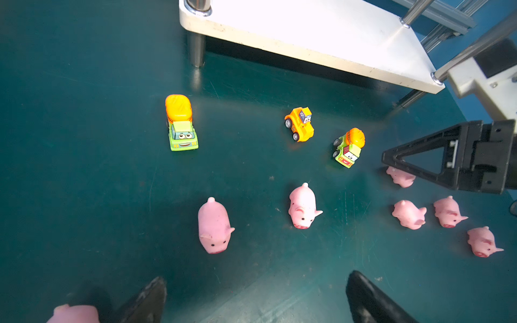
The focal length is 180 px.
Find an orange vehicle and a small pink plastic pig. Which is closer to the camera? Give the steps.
Orange vehicle: at (299, 118), depth: about 25.8 cm
Small pink plastic pig: at (216, 230), depth: about 16.9 cm
Compare the depths: 16.9 < 25.8
Closer: small pink plastic pig
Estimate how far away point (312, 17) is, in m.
0.281
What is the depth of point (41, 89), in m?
0.184
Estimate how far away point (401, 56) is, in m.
0.339
